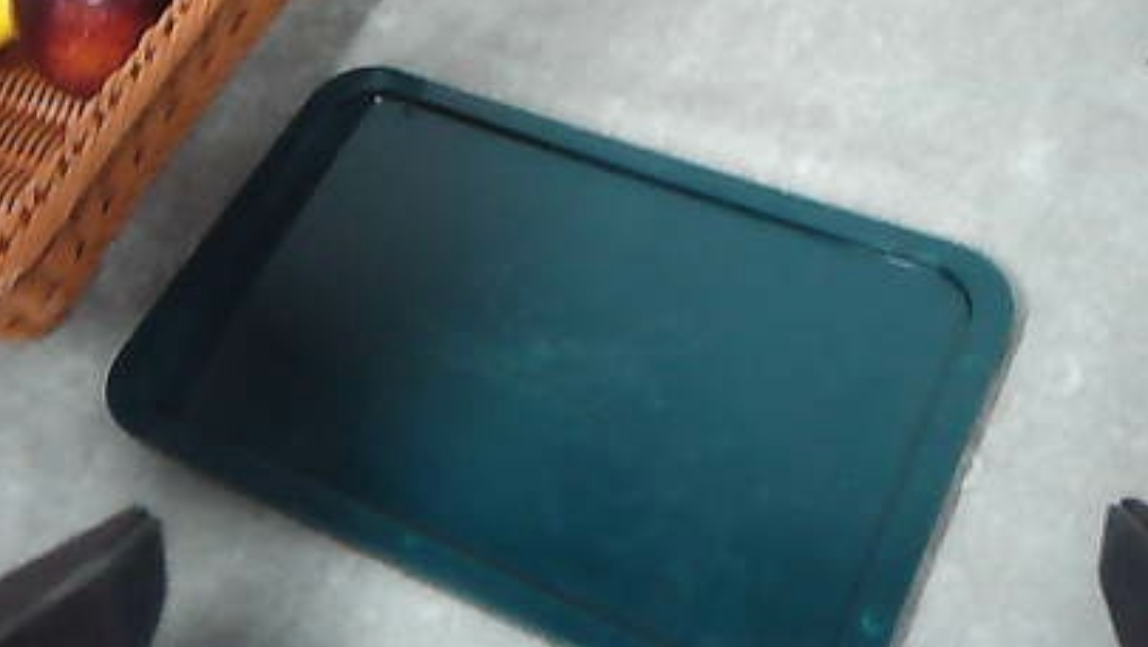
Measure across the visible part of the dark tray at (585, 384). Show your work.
True size: about 16.1 cm
Opposite edges: (468, 596), (646, 151)
Size in the image = sqrt((646 - 468)^2 + (596 - 151)^2) = 479 px
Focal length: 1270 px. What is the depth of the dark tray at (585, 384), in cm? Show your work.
Distance from the camera = focal length * true size / size in the image = 1270 * 16.1 / 479 = 42.7 cm
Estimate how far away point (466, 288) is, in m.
0.431
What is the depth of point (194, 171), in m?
0.482
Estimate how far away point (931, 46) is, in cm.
45.9
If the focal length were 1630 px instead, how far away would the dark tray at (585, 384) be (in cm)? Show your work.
Distance from the camera = focal length * true size / size in the image = 1630 * 16.1 / 479 = 54.8 cm
